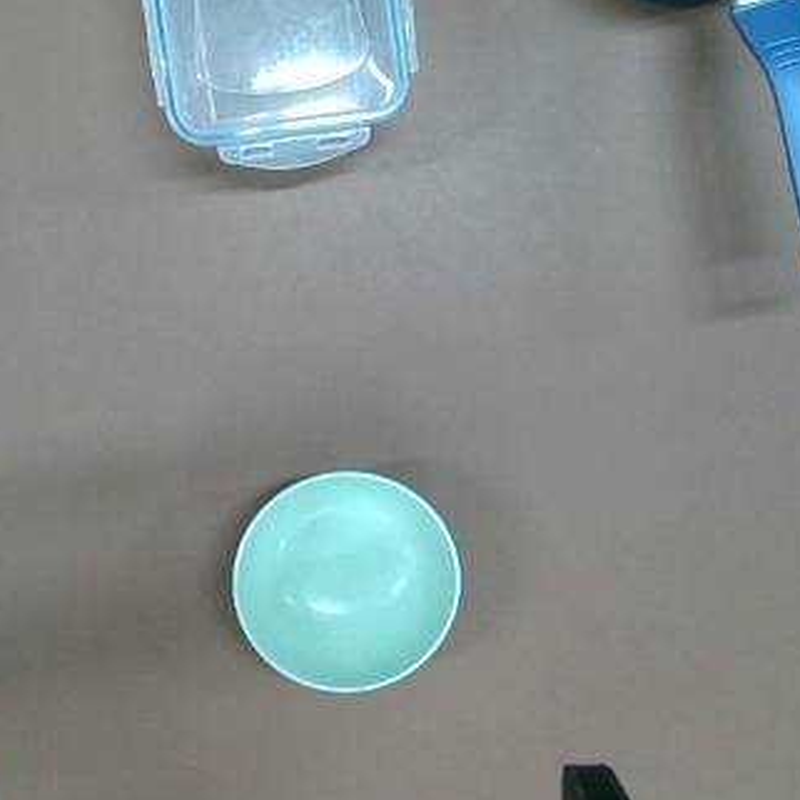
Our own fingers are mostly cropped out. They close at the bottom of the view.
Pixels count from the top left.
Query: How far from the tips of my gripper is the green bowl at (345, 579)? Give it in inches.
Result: 17.7 in.
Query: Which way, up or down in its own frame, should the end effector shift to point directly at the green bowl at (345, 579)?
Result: Down.
